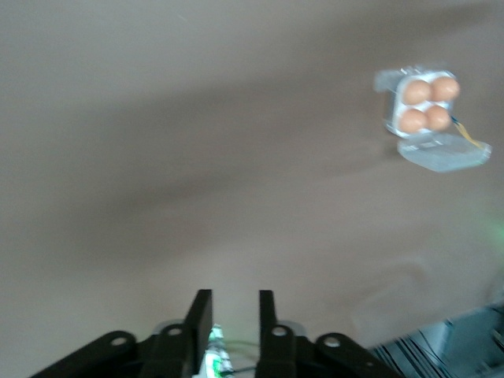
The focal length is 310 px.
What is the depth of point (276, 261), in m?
0.609
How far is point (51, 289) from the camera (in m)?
0.513
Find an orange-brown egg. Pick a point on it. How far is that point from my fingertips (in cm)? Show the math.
Where the fingertips would meet: at (235, 307), depth: about 16.4 cm
Orange-brown egg: at (415, 94), depth: about 48.7 cm
Forward = object depth - fingertip depth = 48.7 - 16.4 = 32.3 cm
Right of the fingertips: about 26.9 cm
Down from the fingertips: about -22.0 cm
Distance = sqrt(forward^2 + right^2 + down^2) = sqrt(32.3^2 + 26.9^2 + (-22.0)^2) = 47.4 cm
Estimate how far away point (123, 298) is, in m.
0.558
